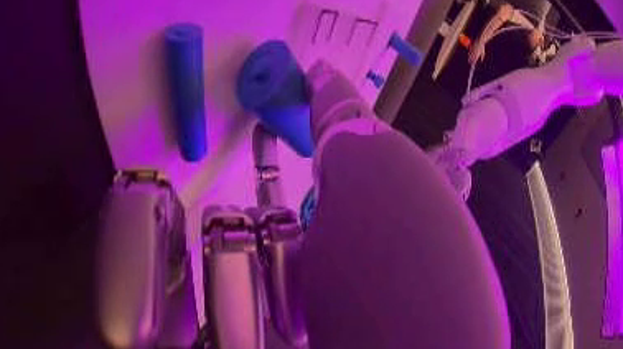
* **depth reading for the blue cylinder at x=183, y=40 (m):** 0.06
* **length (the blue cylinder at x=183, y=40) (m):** 0.05
